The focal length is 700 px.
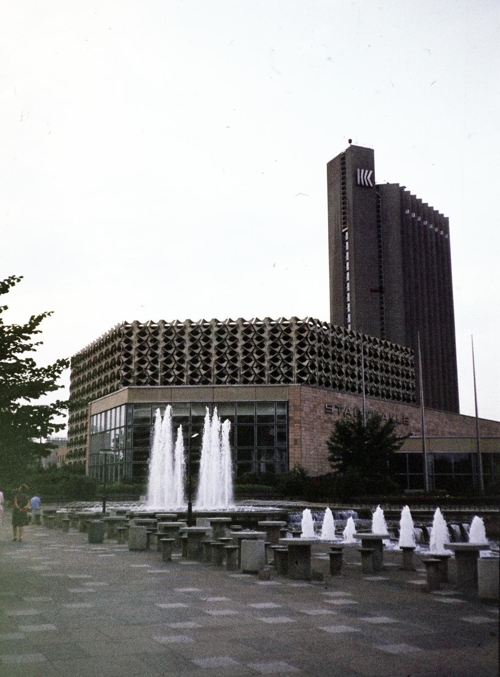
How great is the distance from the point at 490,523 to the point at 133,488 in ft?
111

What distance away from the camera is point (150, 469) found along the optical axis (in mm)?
61156

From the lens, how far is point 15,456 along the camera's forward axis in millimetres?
12820

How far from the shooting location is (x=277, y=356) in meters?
66.8

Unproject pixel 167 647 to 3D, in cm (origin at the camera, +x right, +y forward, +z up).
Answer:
(-94, 792, -351)

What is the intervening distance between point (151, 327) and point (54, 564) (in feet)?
172

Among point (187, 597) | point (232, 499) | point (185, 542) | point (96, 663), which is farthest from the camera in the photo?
point (232, 499)

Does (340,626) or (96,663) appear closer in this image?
(96,663)

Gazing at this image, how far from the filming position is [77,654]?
7559 millimetres

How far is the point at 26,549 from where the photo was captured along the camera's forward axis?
20.2m

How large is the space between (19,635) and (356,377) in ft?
222

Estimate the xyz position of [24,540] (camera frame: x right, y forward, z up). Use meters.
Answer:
(-7.77, 24.03, -6.95)

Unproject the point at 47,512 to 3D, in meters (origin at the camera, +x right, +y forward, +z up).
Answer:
(-9.49, 32.72, -8.17)

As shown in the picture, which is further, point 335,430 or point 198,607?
point 335,430

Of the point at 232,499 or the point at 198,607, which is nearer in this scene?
the point at 198,607

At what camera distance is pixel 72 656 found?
7461 millimetres

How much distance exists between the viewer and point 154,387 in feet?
215

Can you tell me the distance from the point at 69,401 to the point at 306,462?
51.0 meters

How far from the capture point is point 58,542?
23219 millimetres

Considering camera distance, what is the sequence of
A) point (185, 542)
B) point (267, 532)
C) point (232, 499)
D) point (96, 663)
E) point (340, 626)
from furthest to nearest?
point (232, 499), point (267, 532), point (185, 542), point (340, 626), point (96, 663)

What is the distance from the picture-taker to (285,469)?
6294 cm

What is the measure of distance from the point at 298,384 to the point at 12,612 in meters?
55.5

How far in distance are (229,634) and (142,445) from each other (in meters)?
56.4
